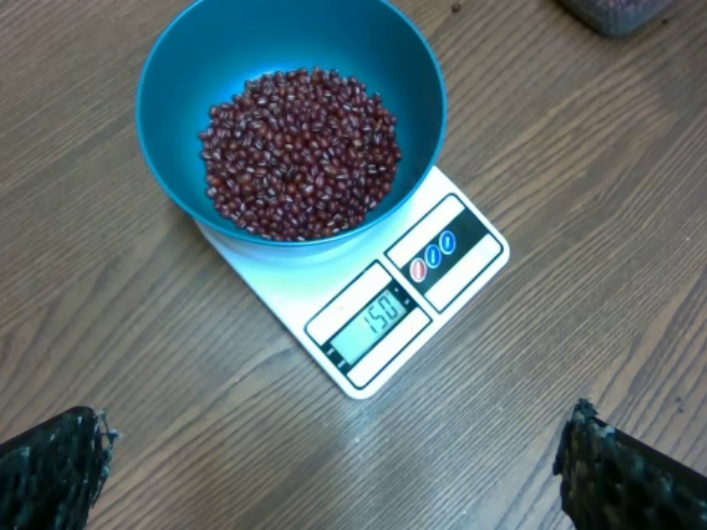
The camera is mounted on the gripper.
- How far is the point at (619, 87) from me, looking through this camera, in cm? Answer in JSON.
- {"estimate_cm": 39.6}
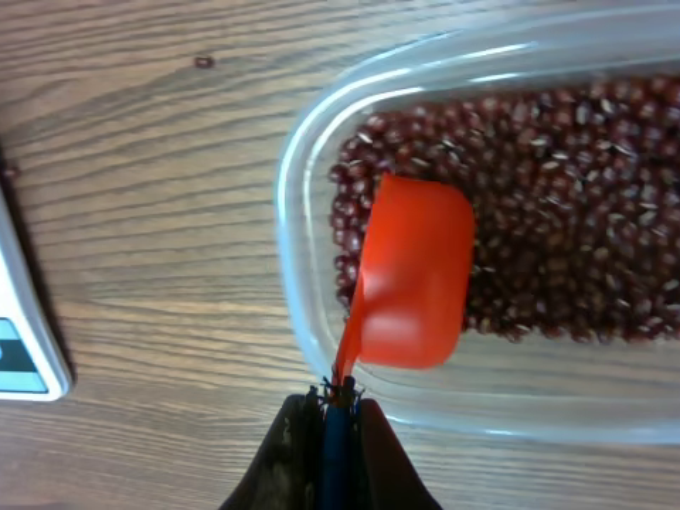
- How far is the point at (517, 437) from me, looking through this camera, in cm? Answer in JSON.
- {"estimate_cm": 22.6}
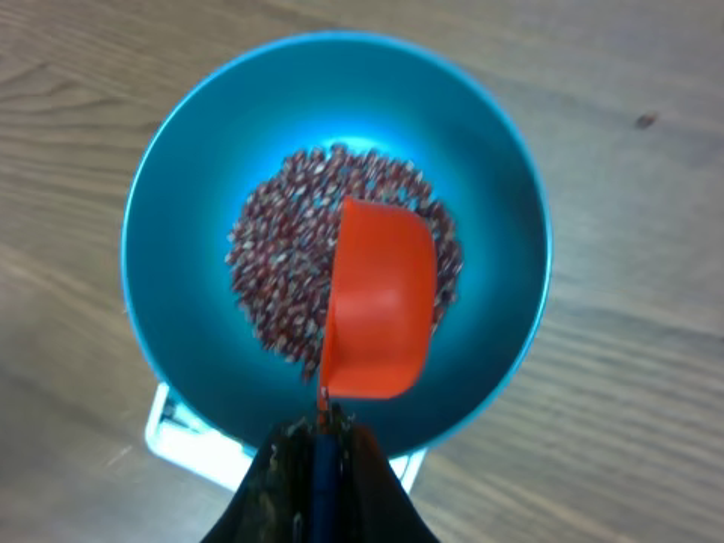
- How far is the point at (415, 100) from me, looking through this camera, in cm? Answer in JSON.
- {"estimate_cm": 21.1}
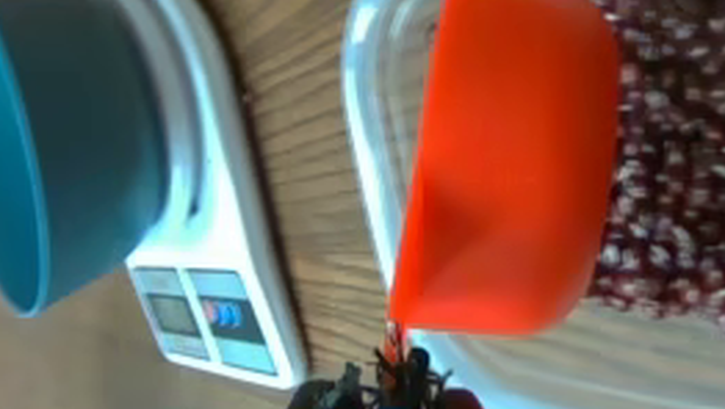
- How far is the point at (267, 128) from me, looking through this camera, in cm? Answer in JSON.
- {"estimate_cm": 41.8}
